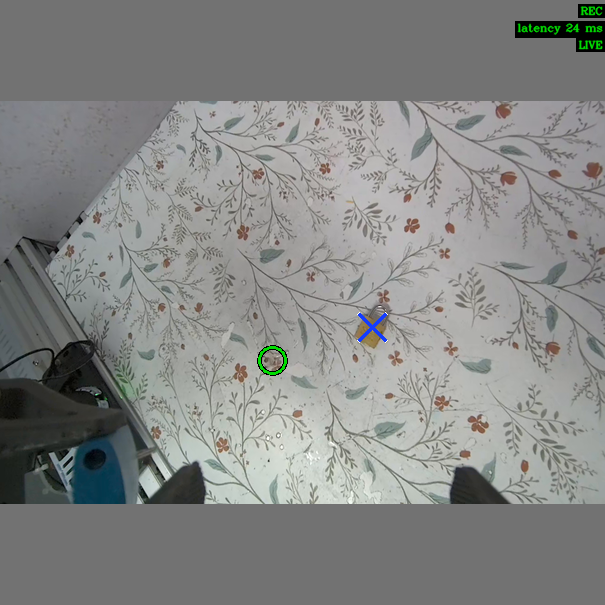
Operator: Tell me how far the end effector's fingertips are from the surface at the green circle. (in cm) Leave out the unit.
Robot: 26.9
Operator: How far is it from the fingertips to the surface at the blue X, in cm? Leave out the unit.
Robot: 23.6
